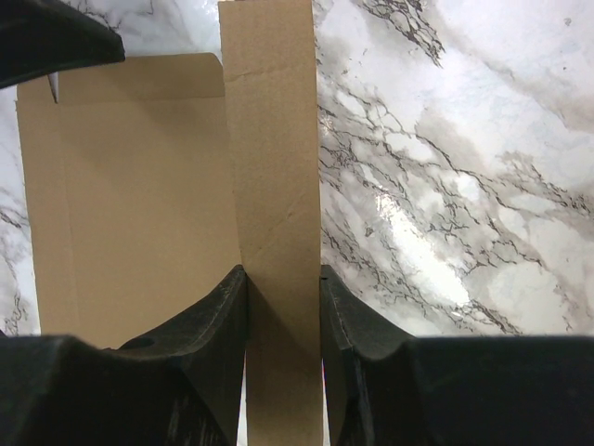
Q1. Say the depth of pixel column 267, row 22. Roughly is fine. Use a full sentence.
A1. Relative to the camera, pixel column 267, row 22 sits at a depth of 11 cm.

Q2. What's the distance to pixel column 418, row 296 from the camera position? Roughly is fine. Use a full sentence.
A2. In camera coordinates, pixel column 418, row 296 has a depth of 26 cm.

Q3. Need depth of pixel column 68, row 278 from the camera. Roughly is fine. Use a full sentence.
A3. The scene depth at pixel column 68, row 278 is 27 cm.

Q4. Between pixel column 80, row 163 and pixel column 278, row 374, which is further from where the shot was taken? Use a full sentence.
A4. From the camera's viewpoint, the farther of pixel column 278, row 374 and pixel column 80, row 163 is pixel column 80, row 163.

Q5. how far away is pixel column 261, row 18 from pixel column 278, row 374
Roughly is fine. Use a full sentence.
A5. A string stretched from pixel column 278, row 374 to pixel column 261, row 18 would measure 12 cm.

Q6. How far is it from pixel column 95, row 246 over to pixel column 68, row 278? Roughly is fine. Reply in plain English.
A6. Straight-line distance, pixel column 95, row 246 to pixel column 68, row 278: 3 cm.

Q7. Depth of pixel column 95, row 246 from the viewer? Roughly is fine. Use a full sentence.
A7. The range from the camera to pixel column 95, row 246 is 26 cm.

